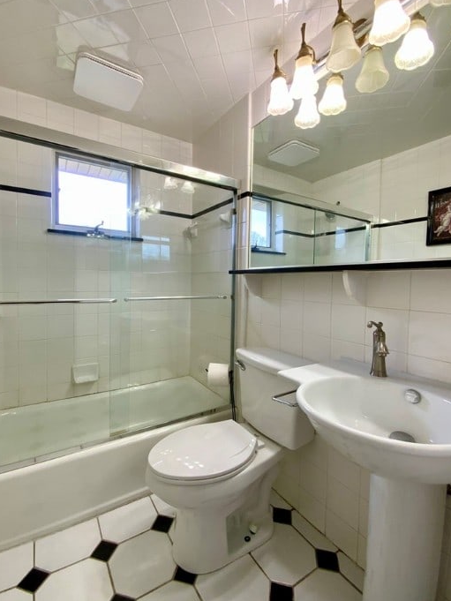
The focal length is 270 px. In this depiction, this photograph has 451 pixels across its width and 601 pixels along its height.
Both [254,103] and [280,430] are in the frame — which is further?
[254,103]

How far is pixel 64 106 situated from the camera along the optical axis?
5.72ft

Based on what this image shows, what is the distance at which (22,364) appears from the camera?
70.1 inches

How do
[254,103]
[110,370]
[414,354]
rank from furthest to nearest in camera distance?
[110,370]
[254,103]
[414,354]

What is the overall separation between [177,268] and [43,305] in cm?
96

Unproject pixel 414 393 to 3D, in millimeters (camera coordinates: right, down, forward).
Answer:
(569, 277, 824)

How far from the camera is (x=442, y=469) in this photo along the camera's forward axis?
58 centimetres

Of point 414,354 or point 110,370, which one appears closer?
point 414,354

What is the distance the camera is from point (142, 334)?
6.35 ft

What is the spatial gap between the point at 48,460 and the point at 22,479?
105 mm

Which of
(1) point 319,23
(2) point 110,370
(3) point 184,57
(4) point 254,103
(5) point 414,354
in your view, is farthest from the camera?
(2) point 110,370

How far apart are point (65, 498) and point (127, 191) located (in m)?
1.69

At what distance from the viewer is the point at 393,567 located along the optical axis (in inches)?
30.6

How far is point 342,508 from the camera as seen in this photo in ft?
3.87

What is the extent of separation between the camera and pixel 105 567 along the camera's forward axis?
1075 mm

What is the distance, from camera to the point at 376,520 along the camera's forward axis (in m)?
0.80

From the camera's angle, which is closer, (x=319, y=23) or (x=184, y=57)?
(x=319, y=23)

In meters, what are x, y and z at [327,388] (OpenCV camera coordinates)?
(0.35, 0.30, 0.92)

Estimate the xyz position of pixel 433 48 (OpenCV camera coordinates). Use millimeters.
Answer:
(688, -833, 864)

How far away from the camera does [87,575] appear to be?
1.04m

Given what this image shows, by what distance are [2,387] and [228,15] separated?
2393mm

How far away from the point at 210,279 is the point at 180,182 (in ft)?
2.31

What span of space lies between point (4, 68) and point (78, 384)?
6.46ft
